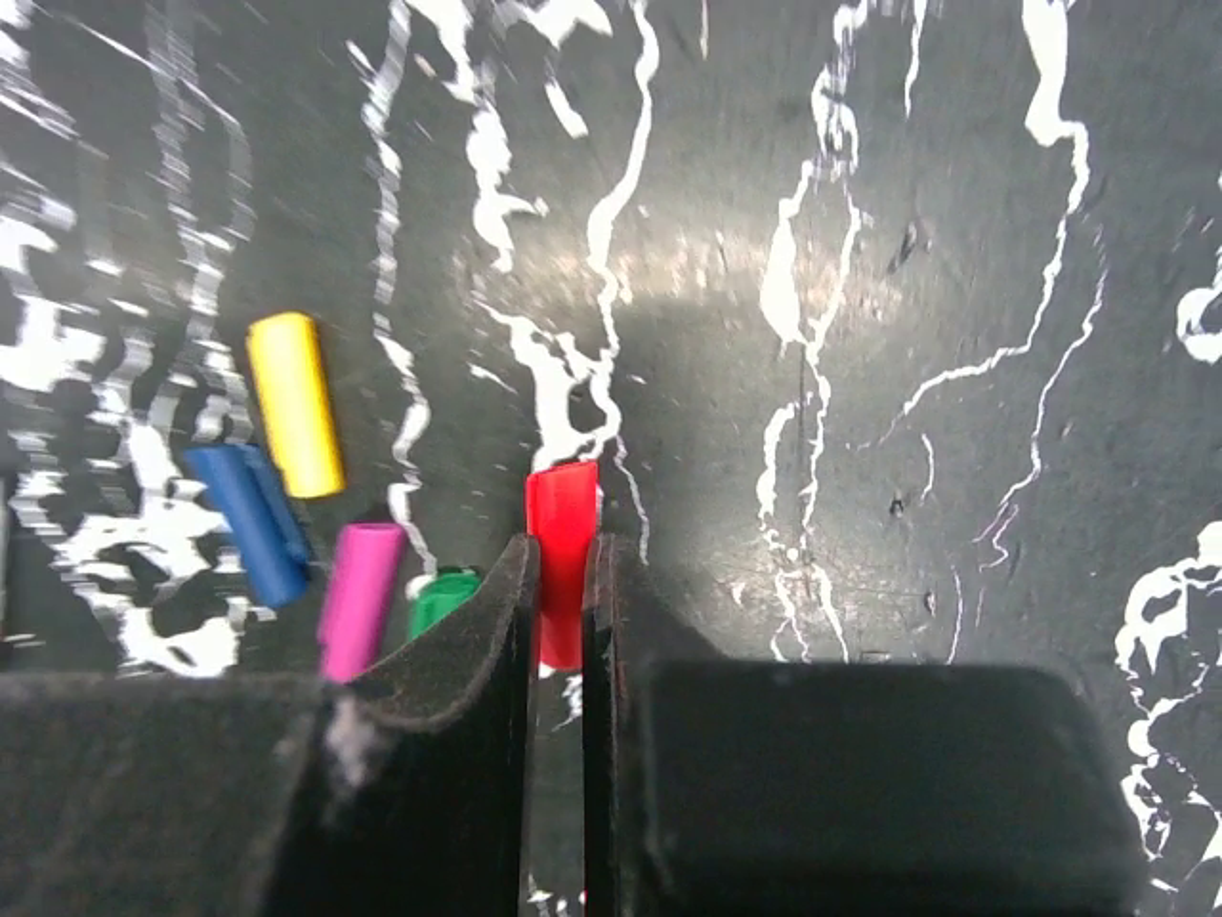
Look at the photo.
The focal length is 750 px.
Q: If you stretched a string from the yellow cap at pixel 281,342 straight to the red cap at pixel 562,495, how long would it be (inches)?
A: 3.1
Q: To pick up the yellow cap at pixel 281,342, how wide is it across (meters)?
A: 0.016
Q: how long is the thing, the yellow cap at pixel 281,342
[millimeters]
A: 42
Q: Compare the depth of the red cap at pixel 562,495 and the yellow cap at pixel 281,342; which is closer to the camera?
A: red cap
